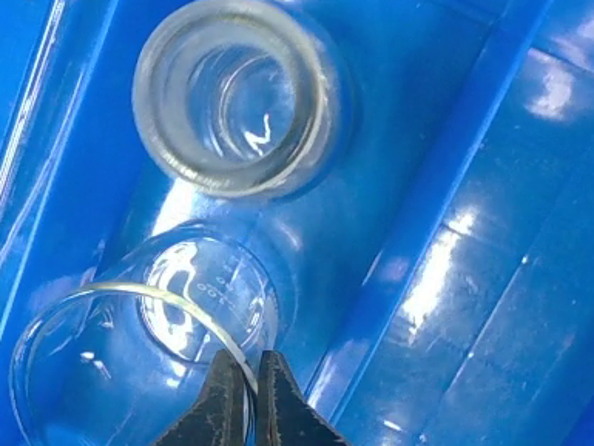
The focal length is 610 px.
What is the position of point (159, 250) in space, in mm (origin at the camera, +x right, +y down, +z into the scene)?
(-45, 9, 195)

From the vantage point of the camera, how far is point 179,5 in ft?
0.54

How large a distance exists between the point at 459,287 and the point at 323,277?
1.68 inches

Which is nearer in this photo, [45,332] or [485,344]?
[45,332]

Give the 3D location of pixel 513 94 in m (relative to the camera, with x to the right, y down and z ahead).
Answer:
(0.062, -0.037, 0.182)

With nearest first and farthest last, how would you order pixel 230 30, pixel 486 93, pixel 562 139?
1. pixel 230 30
2. pixel 486 93
3. pixel 562 139

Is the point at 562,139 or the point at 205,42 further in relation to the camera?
the point at 562,139

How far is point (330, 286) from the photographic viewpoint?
0.637ft

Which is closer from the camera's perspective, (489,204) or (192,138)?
(192,138)

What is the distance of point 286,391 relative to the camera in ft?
0.36

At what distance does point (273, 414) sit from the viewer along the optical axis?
0.10 metres

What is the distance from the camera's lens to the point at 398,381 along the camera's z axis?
0.644 ft

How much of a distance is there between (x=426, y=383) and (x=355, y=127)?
3.35 inches

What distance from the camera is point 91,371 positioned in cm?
19.8

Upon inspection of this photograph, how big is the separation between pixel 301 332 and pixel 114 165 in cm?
7.9

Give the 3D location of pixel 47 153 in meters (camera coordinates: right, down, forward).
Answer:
(-0.082, -0.023, 0.197)

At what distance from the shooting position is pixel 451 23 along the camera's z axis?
7.05 inches

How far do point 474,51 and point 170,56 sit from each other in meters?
0.10

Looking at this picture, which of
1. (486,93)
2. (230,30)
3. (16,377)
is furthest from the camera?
(16,377)

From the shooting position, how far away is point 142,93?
11.3 cm

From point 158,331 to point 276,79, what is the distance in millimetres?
87

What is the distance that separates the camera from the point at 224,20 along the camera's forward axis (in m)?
0.11

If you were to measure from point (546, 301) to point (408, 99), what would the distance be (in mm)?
76
